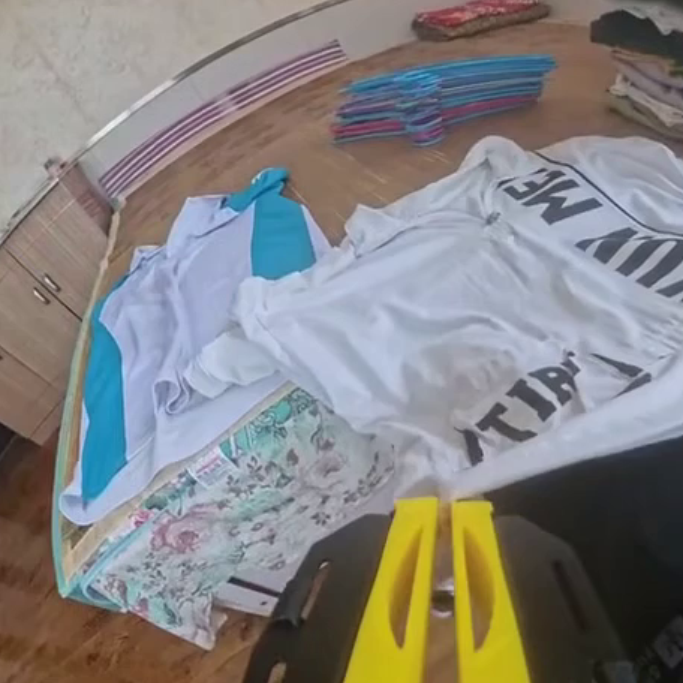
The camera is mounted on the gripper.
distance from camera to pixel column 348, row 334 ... 45.8 cm
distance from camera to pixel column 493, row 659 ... 5.5 cm
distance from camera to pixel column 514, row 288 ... 40.7 cm
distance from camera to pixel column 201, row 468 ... 48.0 cm
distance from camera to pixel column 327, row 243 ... 63.8 cm
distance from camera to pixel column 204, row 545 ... 53.0 cm
